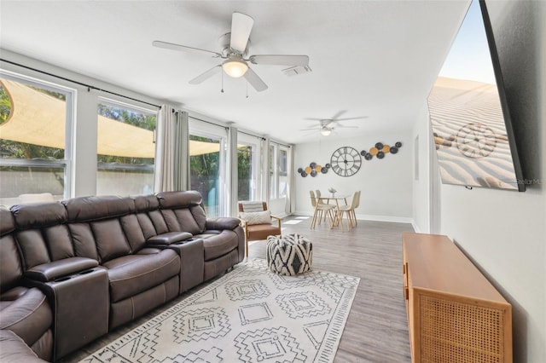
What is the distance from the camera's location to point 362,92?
11.2 ft

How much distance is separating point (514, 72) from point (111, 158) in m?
4.02

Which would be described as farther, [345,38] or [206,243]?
[206,243]

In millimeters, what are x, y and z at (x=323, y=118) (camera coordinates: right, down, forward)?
(1050, -1298, 4953)

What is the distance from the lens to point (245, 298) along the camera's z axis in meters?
2.48

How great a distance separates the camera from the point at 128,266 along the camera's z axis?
2113 millimetres

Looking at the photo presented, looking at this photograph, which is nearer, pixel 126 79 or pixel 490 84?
pixel 490 84

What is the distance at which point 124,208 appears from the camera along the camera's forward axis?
2758mm

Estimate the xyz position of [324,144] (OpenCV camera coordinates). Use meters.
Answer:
(1.66, -1.20, 7.72)

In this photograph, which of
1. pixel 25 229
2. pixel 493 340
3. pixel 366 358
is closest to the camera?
pixel 493 340

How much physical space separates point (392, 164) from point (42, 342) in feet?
23.9

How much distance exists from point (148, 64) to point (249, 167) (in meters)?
3.94

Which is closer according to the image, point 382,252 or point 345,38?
point 345,38

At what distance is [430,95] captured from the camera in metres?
2.04

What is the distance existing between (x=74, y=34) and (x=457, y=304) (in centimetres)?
333

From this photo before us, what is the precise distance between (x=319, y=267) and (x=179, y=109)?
132 inches

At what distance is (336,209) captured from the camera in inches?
242

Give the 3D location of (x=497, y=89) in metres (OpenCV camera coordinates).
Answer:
(0.99, -0.40, 1.06)

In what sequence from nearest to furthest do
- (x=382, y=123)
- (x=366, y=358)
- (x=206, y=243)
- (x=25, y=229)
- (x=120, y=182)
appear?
1. (x=366, y=358)
2. (x=25, y=229)
3. (x=206, y=243)
4. (x=120, y=182)
5. (x=382, y=123)

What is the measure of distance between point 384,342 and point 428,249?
81 centimetres

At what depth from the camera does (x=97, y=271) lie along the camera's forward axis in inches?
71.7

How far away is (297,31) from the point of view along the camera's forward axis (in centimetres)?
199

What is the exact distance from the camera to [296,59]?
193 cm
